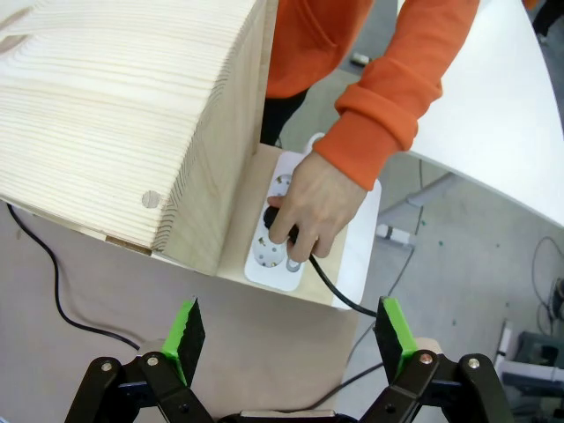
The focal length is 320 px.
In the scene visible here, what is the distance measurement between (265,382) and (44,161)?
0.41m

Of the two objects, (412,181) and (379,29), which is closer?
(412,181)

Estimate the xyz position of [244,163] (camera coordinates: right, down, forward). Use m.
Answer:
(-0.048, -0.063, 0.362)

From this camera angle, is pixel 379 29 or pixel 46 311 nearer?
pixel 46 311

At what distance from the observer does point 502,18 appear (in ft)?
2.50

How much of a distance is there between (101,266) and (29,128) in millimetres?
349

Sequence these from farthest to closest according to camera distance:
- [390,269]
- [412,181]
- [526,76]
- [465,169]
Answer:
1. [412,181]
2. [390,269]
3. [526,76]
4. [465,169]

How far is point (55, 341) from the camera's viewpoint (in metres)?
0.38

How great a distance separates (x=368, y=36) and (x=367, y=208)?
1759 millimetres

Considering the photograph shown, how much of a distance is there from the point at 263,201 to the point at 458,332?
4.778 feet

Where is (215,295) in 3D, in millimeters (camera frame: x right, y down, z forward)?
(-101, 110, 440)

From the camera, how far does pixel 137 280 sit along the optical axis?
16.79 inches

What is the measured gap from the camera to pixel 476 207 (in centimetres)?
156.1

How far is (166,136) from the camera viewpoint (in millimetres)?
134

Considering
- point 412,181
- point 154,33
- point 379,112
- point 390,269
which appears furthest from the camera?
point 412,181

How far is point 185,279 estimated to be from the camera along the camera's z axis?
1.437ft

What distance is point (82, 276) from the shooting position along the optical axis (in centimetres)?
41.4

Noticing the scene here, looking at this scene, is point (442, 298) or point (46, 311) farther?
point (442, 298)

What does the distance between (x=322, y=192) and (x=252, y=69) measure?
0.448 feet

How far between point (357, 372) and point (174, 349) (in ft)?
4.61

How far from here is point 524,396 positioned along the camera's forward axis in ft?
4.34

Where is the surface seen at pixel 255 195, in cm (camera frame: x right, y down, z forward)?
(-4.2, -3.1, 42.8)

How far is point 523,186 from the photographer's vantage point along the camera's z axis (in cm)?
59.3
